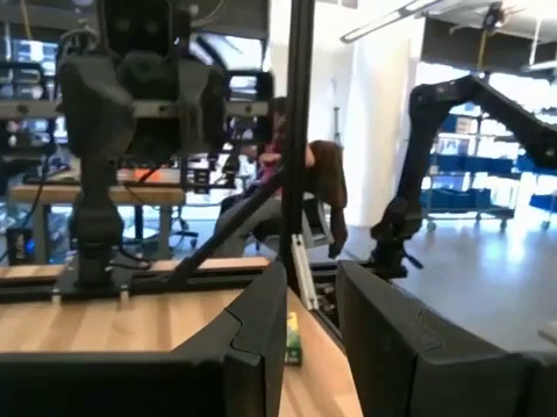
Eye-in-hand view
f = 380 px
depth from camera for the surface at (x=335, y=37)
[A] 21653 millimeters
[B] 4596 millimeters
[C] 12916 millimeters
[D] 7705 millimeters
B
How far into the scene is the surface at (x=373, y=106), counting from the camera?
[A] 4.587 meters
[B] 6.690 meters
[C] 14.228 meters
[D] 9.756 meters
A
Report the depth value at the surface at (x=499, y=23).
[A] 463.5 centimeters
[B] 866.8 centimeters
A
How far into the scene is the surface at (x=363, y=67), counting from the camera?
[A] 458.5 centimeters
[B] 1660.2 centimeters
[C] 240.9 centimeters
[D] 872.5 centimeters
A
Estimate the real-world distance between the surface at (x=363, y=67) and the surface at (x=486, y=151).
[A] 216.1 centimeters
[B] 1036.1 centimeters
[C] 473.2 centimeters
A
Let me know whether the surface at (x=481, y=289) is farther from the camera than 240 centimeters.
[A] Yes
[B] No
A
